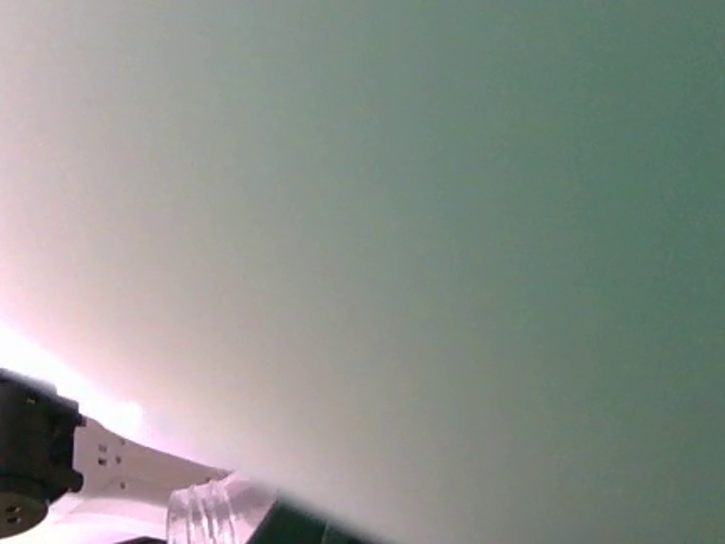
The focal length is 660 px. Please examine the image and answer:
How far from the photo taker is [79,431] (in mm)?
476

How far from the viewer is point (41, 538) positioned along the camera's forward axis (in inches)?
37.47

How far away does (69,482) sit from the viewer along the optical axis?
0.447 meters

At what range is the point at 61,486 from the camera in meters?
0.441

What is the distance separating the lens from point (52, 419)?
0.461 metres

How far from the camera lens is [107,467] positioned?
48.2 cm
